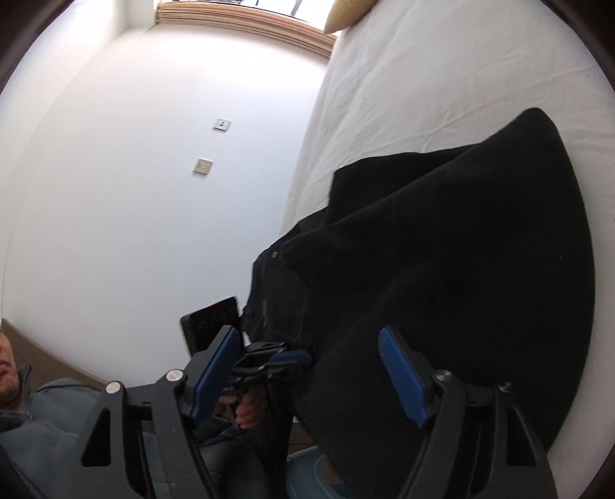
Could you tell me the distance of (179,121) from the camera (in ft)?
3.446

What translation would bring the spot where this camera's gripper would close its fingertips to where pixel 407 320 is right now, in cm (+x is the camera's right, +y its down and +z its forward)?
(5.7, -0.5, -0.2)

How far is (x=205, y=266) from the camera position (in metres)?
1.094

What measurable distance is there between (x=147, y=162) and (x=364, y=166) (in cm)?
131.5

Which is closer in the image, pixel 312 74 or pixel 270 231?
pixel 270 231

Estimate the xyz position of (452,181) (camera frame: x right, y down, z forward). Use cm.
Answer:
(7.7, -4.6, 10.3)

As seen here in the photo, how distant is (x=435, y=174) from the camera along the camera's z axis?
11.3 centimetres

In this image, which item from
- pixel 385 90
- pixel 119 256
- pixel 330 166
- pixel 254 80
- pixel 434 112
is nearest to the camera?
pixel 434 112

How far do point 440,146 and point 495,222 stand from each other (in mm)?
96

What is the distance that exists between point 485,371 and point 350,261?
12.5cm

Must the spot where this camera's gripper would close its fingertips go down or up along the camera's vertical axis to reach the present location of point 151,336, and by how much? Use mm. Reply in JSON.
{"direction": "down", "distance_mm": 312}

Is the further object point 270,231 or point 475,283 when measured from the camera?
point 270,231

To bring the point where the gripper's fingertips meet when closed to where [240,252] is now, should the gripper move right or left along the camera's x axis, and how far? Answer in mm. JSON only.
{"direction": "left", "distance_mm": 342}

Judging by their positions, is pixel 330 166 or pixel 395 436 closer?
pixel 395 436

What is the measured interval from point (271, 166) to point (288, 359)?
1234mm

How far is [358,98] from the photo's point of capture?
1.076 feet

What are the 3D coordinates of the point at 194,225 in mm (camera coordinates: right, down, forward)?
(-570, -213, 1082)

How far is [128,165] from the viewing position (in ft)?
3.060

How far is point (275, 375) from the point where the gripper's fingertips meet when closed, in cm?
13.5

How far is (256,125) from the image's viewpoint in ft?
4.049

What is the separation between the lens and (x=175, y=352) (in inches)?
39.37

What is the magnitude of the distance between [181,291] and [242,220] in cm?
47.7

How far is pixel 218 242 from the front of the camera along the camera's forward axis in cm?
112.3

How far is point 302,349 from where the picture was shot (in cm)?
24.8

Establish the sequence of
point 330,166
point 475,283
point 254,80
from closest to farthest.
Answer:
point 475,283 → point 330,166 → point 254,80

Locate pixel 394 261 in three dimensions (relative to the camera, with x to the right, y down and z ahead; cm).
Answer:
(5.6, -0.4, 14.6)

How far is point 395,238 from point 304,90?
1832mm
